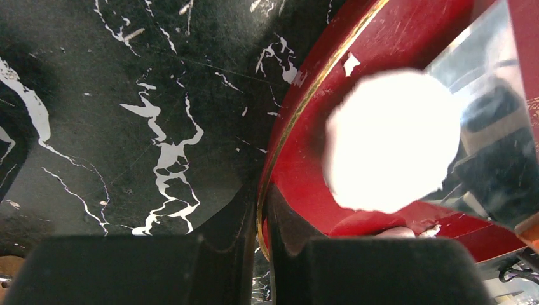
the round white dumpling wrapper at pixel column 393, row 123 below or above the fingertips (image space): Above.
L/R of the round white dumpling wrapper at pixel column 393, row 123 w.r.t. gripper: Right.
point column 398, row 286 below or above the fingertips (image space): Below.
